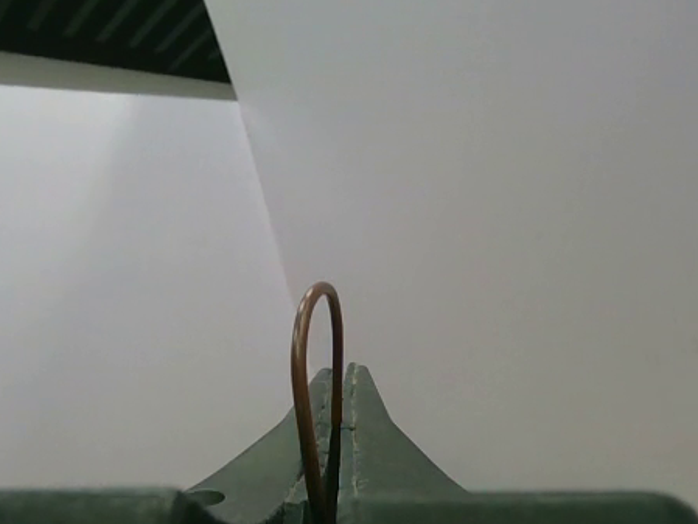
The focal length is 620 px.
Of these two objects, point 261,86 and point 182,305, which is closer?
point 182,305

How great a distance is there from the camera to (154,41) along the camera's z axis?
70.46 inches

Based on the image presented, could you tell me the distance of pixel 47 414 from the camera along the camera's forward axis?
0.801 m

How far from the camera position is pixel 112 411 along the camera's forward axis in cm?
85.7

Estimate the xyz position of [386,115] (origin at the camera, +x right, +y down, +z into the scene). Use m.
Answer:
(0.057, -0.221, 0.950)

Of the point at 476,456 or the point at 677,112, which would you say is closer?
the point at 677,112

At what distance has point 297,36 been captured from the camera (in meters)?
1.068

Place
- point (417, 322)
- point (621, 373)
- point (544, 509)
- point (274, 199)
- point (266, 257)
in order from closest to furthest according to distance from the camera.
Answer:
point (544, 509), point (621, 373), point (417, 322), point (266, 257), point (274, 199)

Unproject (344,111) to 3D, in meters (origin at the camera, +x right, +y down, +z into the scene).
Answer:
(-0.007, -0.242, 1.011)

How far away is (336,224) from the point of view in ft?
3.472

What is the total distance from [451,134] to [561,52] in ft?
0.606

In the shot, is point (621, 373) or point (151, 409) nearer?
point (621, 373)

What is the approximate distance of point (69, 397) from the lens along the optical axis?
82.5 cm

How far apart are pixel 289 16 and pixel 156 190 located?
0.377 meters

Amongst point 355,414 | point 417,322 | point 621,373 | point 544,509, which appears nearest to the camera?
point 544,509

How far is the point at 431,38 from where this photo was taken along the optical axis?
872mm

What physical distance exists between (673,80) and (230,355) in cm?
72.7

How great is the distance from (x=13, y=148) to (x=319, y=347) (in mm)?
566

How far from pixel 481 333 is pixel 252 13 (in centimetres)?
71.6

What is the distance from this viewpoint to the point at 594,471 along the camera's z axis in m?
0.771

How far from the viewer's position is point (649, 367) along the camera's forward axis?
0.707 m

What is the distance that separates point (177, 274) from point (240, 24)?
20.07 inches

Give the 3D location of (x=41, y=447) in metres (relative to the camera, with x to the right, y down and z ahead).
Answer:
(-0.399, 0.240, 0.788)
